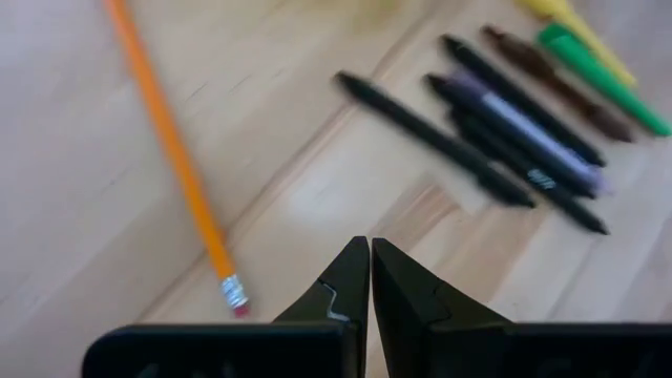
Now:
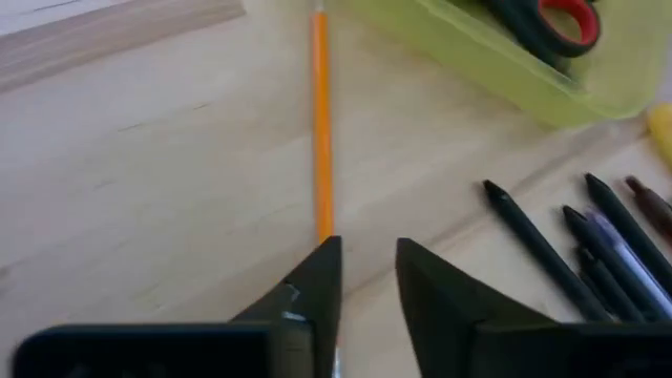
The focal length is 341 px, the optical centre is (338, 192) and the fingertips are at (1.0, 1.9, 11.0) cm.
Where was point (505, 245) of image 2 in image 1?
[382, 130]
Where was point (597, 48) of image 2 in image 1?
out of view
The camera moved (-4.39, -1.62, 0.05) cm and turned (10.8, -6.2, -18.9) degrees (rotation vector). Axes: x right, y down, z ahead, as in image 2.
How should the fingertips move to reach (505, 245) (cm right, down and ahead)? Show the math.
Same point in image 1: (382, 130)
Lens distortion: small
Corrected for the turn = (382, 130) rotated by (-10.8, 6.2, 18.9) degrees = (426, 217)
Parallax in x = 426 − 505 = -79 px
Pixels from centre = 426 − 338 = 88 px
Depth = (focal length × move right − pixels from centre × move ahead) ÷ parallax = (341 × (-4.39) − 88 × 0.05) ÷ (-79) = (-1496.99 − 4.4) ÷ (-79) = -1501.39 ÷ (-79) = 19.0 cm
Right of the camera = (x − centre x) × depth ÷ focal length = (505 − 338) × 19.0 ÷ 341 = 9.3 cm
Down from the camera = (y − centre y) × depth ÷ focal length = (245 − 192) × 19.0 ÷ 341 = 3.0 cm
From the fingertips = (right, down, depth) − fingertips = (9.3, 3.0, 19.0) − (1.0, 1.9, 11.0) = (8.3, 1.1, 8.0) cm
Is that point where the fingertips would close? no
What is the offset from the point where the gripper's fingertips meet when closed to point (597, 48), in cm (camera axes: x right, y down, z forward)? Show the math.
Same point in image 1: out of view, so can't triangulate
Estimated depth ≈ 21.7 cm
Right of the camera ≈ 16.7 cm
Down from the camera ≈ -9.3 cm
From the fingertips = (right, down, depth) − fingertips = (16.7, -9.3, 21.7) − (1.0, 1.9, 11.0) = (15.7, -11.2, 10.7) cm
Is that point where the fingertips would close? no
